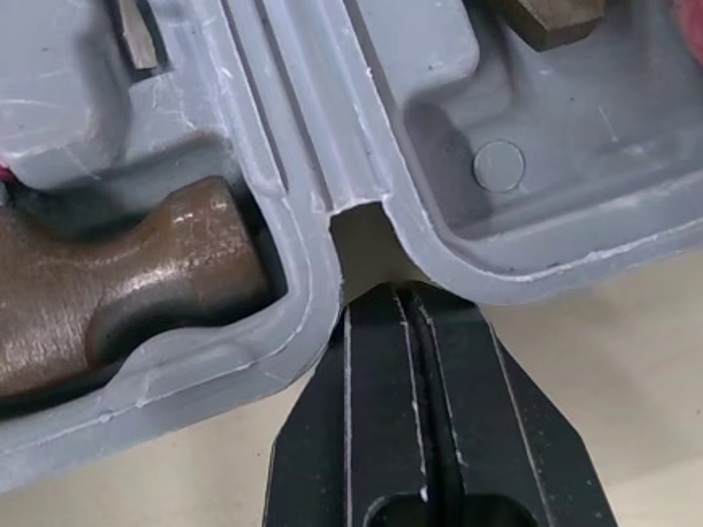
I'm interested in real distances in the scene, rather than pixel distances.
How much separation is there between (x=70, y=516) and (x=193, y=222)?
0.06 m

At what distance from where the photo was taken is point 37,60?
88mm

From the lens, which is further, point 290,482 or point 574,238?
point 574,238

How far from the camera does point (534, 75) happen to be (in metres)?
0.10

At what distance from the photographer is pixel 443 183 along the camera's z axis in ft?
0.31

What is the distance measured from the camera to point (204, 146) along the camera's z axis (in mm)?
92

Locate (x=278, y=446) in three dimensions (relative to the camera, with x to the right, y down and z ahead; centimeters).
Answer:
(-0.8, 1.9, 6.6)

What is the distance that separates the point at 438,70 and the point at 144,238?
0.05 meters

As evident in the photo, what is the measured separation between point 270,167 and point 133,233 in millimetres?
22

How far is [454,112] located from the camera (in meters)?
0.10

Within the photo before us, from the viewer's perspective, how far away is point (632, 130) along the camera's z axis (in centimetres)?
9.9

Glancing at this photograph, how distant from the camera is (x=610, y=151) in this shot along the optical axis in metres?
0.10

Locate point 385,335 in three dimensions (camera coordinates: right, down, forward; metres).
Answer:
(0.004, 0.009, 0.083)

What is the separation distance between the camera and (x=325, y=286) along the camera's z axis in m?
0.08

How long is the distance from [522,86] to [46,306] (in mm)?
78

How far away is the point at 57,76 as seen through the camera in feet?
0.29

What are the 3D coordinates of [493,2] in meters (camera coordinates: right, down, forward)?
(0.021, -0.038, 0.093)

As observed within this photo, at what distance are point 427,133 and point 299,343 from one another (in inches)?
1.46

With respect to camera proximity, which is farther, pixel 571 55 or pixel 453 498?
pixel 571 55

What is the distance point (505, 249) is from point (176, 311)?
0.146ft
